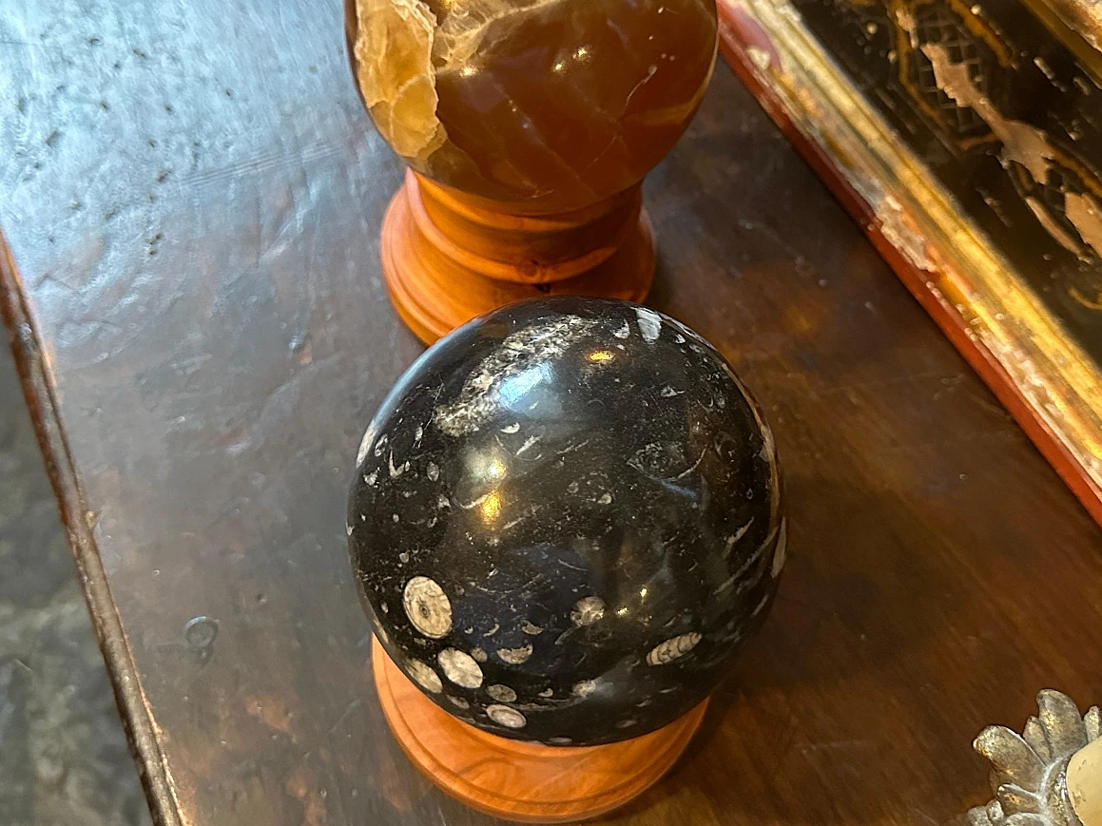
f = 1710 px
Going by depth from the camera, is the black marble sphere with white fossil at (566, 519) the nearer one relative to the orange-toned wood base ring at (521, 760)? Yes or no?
yes

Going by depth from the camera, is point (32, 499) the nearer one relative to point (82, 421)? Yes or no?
no

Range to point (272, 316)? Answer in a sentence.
The image puts point (272, 316) at a depth of 542 millimeters.

